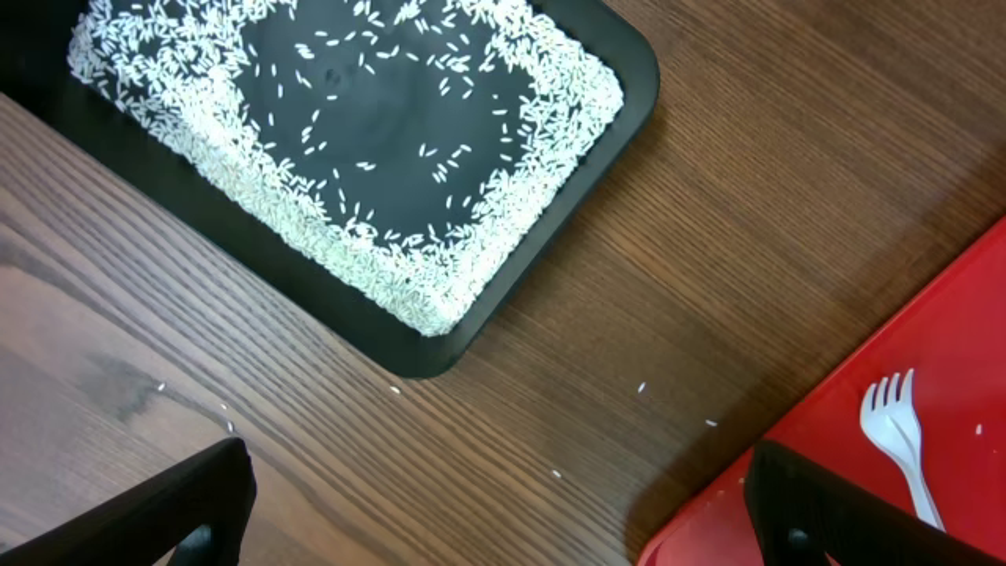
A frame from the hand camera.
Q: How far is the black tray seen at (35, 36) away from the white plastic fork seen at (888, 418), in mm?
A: 474 mm
